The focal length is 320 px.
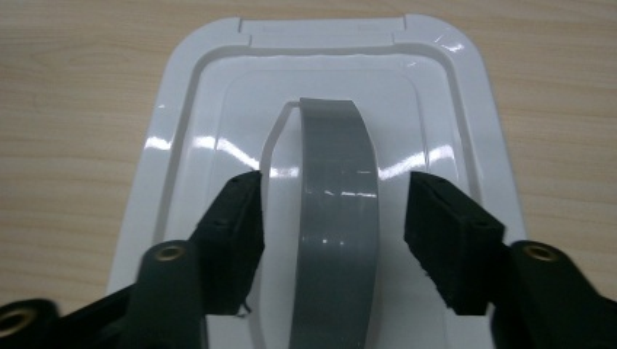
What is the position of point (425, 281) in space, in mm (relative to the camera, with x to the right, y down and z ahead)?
(50, 45, 133)

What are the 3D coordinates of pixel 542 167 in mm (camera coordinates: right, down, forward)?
(110, -3, 148)

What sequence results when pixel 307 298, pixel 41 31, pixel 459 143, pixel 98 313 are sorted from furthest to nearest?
pixel 41 31 → pixel 459 143 → pixel 307 298 → pixel 98 313

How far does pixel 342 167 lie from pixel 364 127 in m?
0.022

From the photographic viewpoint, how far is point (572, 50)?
0.561 ft

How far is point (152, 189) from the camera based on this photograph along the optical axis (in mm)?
151

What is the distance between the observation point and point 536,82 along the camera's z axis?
0.541 ft

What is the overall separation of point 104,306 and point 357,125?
92 mm

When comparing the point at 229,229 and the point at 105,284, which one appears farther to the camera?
the point at 105,284

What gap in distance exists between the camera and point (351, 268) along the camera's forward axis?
0.313 feet

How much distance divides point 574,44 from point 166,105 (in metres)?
0.224

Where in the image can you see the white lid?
[325,93]

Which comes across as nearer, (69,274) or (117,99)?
(69,274)

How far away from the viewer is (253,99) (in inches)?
6.68

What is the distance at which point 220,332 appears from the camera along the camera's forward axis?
0.130m

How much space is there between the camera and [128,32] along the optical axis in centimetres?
19.3

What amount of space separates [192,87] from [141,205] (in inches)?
2.69

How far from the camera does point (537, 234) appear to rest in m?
0.137
